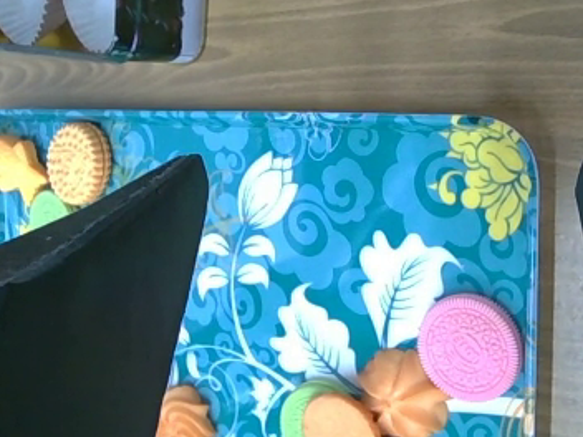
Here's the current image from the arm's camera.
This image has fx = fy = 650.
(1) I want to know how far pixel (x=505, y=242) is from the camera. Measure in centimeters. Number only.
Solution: 25.5
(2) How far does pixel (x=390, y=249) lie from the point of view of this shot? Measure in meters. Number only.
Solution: 0.289
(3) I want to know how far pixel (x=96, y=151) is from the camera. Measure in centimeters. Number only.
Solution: 38.6
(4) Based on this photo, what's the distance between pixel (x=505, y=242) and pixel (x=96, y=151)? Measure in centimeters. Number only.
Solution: 24.1
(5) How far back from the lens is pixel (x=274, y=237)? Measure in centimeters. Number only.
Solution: 32.7
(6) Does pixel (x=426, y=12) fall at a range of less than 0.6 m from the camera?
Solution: yes
